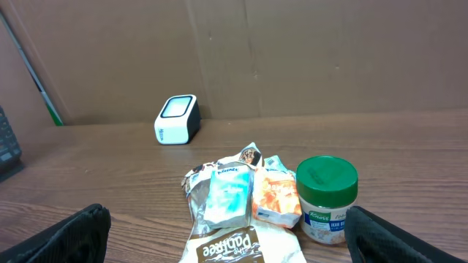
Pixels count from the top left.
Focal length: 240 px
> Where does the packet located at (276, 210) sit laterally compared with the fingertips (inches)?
1.8 in to the right, approximately.
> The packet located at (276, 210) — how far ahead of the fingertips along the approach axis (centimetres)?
Roughly 12.2 cm ahead of the tips.
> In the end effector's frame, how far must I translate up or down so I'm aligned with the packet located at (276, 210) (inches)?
You'd move 4.4 in down.
